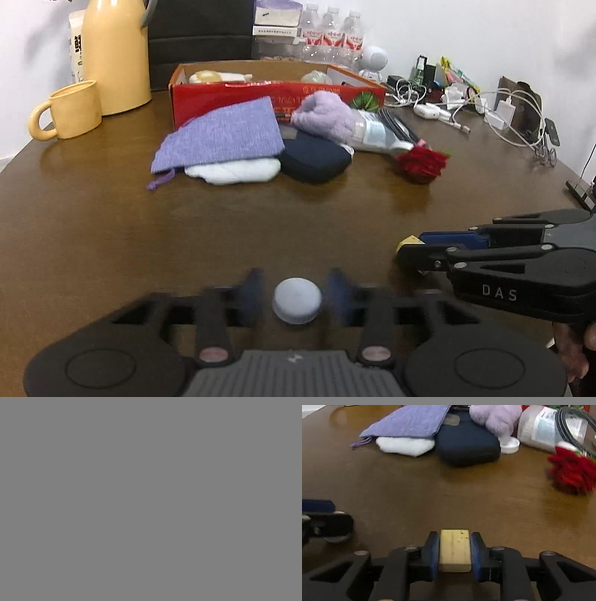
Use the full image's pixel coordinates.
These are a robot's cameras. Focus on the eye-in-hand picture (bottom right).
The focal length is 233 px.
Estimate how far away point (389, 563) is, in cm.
8.1
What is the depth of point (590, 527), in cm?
17.3
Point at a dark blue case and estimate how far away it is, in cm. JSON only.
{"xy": [468, 444], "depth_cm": 24.8}
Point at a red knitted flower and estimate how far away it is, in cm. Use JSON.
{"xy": [574, 473], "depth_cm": 19.1}
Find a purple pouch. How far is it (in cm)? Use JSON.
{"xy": [416, 418], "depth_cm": 29.9}
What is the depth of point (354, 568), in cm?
7.4
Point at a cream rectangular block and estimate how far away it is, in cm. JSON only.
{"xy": [454, 550], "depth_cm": 12.3}
